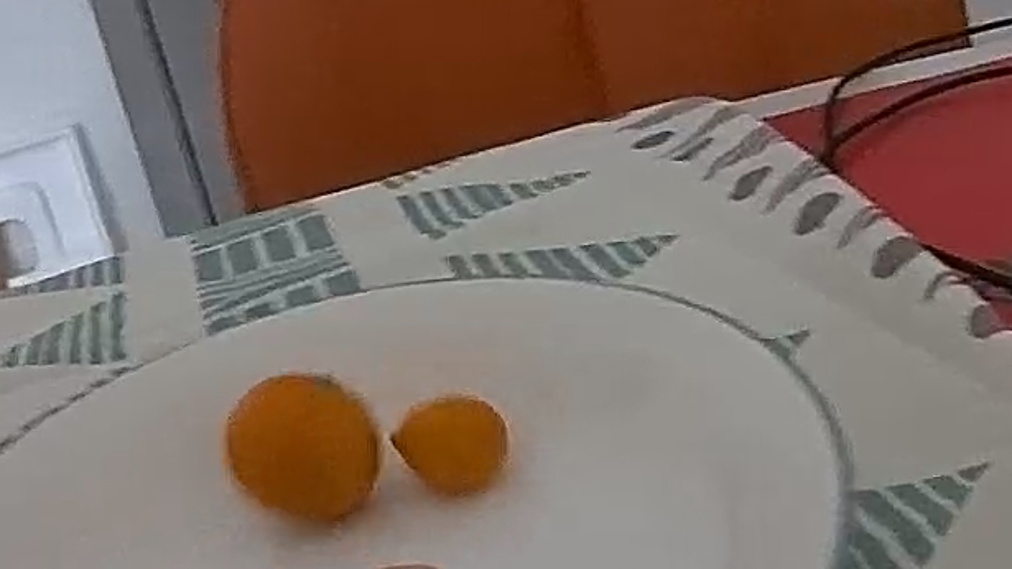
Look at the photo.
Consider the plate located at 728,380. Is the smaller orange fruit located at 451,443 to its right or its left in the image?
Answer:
left
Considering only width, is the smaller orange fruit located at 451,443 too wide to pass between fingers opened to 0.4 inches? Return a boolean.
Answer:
True
